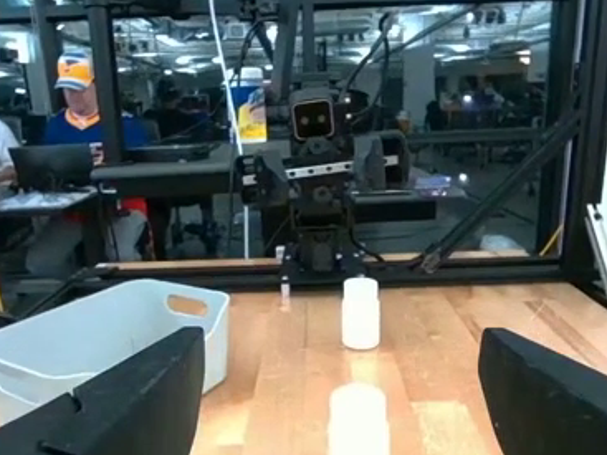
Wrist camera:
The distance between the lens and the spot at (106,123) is forty-five inches.
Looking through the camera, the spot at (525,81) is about one hundred twenty-five inches away.
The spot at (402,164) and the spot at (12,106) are one hundred twenty-four inches apart.
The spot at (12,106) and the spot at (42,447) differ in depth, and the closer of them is the spot at (42,447).
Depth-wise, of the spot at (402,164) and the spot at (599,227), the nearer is the spot at (402,164).
